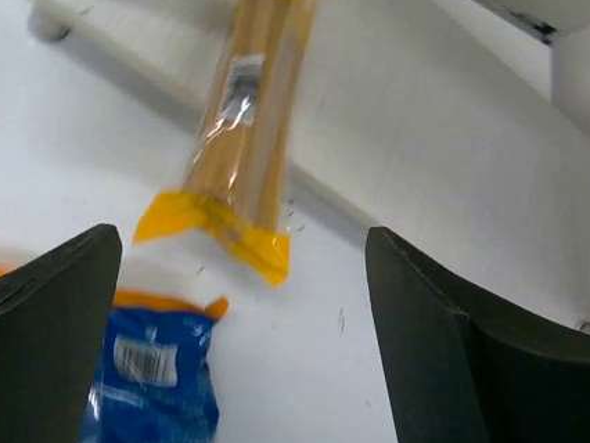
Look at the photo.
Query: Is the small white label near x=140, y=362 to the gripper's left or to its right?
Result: left
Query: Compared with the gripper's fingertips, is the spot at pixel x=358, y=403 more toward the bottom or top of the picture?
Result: bottom
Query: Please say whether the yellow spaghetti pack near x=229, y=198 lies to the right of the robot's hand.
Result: no
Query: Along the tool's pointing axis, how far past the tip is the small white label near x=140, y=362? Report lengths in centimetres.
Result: about 2.8 centimeters
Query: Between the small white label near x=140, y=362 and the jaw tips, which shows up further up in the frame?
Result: the jaw tips
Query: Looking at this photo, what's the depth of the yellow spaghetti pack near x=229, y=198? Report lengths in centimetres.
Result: about 26.8 centimeters
